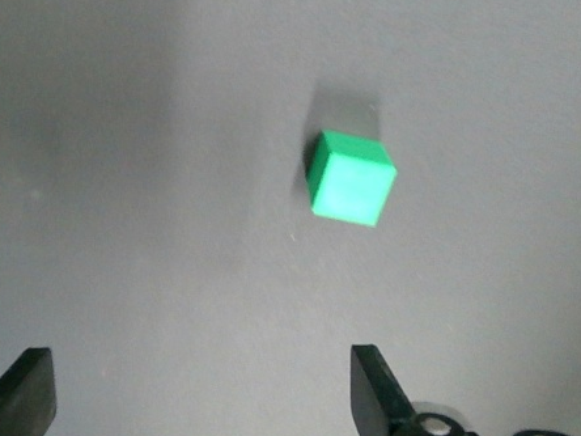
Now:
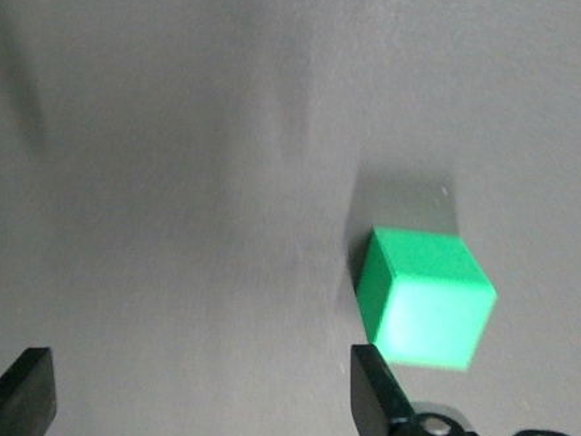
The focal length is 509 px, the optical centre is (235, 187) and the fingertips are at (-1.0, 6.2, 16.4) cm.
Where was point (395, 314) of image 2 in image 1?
[328, 184]
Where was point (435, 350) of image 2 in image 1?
[354, 211]
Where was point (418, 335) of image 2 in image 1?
[343, 201]
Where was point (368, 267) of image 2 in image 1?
[316, 158]
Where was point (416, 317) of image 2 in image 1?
[343, 184]
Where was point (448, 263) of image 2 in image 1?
[367, 151]
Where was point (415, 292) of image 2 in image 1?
[343, 166]
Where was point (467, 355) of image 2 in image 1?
[376, 215]
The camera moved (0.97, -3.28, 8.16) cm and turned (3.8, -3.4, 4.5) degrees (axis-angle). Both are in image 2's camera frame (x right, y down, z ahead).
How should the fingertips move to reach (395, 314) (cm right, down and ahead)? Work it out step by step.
In image 1: (328, 184)
Lens distortion: small
Without the rotation = (328, 184) rotated by (-3.8, 3.4, -4.5) degrees = (361, 209)
Shift in y = 209 - 314 = -105 px
Pixels from centre = 209 - 187 = 22 px
Depth = (focal length × move down - pixels from centre × move ahead) / shift = (509 × (-3.28) - 22 × 8.16) / (-105) = (-1669.52 - 179.52) / (-105) = -1849.04 / (-105) = 17.6 cm
Right of the camera = (x - centre x) × depth / focal length = (395 - 235) × 17.6 / 509 = 5.5 cm
Down from the camera = (y - centre y) × depth / focal length = (314 - 187) × 17.6 / 509 = 4.4 cm
Offset = (right, down, depth) - fingertips = (5.5, 4.4, 17.6) - (-1.0, 6.2, 16.4) = (6.5, -1.8, 1.2) cm
Is that point where the fingertips would close? no
